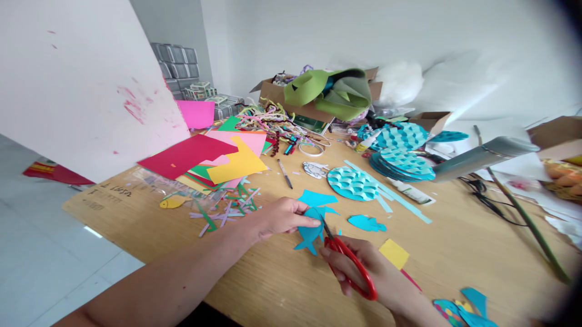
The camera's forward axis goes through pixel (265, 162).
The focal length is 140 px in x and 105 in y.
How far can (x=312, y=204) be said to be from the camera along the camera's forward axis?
0.34 meters

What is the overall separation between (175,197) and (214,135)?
0.943 ft

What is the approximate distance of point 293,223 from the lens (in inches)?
7.90

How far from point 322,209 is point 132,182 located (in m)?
0.41

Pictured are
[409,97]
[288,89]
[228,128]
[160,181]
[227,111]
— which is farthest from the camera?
[409,97]

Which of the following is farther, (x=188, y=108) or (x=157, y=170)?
(x=188, y=108)

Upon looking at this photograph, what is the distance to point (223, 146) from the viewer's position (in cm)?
44.9

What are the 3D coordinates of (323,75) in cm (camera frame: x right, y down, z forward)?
(15.3, -30.3, 37.4)

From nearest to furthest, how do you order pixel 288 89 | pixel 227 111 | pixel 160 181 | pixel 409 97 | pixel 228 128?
pixel 160 181
pixel 288 89
pixel 228 128
pixel 227 111
pixel 409 97

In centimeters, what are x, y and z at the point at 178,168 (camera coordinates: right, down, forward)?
(-22.5, 2.0, 36.5)

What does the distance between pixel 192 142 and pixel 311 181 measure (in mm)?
397

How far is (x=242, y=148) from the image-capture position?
17.60 inches

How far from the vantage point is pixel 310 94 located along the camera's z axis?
0.36 meters

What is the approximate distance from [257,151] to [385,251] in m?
0.41

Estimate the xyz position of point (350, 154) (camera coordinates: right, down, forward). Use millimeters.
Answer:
(311, -41, 524)

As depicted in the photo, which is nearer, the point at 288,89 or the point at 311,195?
the point at 311,195

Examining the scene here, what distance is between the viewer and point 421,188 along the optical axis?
1.467 ft

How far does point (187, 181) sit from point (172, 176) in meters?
0.04

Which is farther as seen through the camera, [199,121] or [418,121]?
[418,121]

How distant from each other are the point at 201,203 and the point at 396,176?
558 mm

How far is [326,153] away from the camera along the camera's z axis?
0.50 m

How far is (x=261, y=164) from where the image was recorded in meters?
0.41

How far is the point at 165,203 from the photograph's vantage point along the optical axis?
301mm
